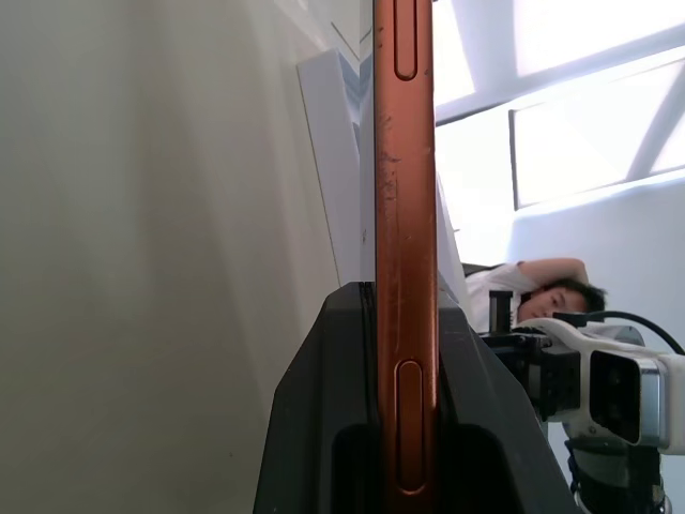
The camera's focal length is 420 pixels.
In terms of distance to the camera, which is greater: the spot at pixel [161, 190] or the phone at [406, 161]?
The spot at pixel [161, 190] sits farther back.
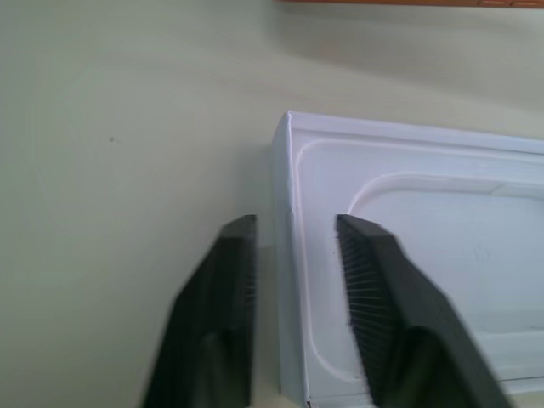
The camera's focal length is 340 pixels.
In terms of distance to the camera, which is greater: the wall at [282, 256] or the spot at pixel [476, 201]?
The spot at pixel [476, 201] sits farther back.
